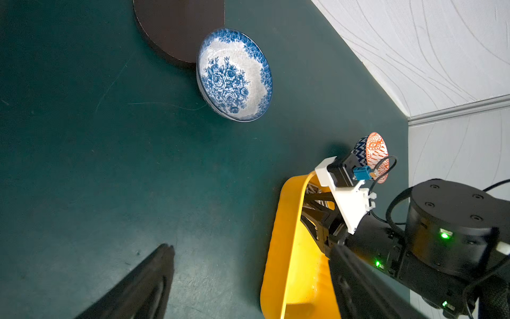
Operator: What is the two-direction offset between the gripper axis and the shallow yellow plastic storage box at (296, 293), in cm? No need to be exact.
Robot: In the gripper's frame, pointing the fingers straight at the shallow yellow plastic storage box at (296, 293) calls for a shift of 8 cm right and 26 cm down.
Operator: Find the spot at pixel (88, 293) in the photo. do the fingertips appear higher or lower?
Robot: The fingertips are higher in the photo.
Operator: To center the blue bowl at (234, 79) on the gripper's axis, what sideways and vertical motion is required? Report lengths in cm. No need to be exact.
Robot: The alignment correction needed for the blue bowl at (234, 79) in the end effector's frame is 3 cm left and 6 cm up.
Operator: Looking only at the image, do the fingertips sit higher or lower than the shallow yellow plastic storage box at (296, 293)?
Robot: The fingertips are higher in the image.
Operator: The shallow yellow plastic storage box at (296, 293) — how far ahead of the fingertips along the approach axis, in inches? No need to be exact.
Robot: 5 in in the pointing direction.
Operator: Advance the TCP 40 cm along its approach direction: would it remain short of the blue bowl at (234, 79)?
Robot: No
